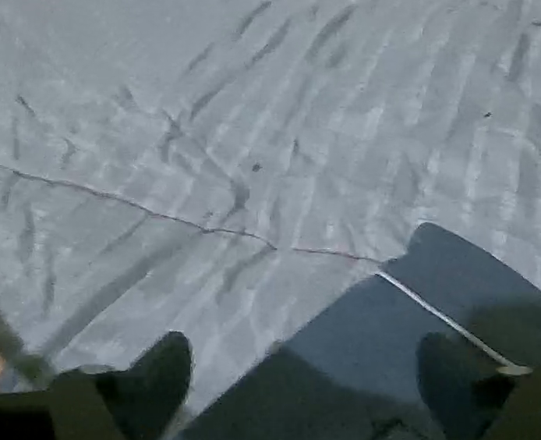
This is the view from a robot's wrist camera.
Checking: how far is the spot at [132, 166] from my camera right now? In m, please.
Roughly 0.311 m.
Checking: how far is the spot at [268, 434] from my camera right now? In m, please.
Roughly 0.172 m.
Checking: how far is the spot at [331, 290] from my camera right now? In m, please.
Roughly 0.232 m.
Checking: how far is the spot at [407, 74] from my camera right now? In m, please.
Roughly 0.315 m.
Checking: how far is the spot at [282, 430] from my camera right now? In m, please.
Roughly 0.173 m.
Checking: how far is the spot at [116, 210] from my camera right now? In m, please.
Roughly 0.290 m.
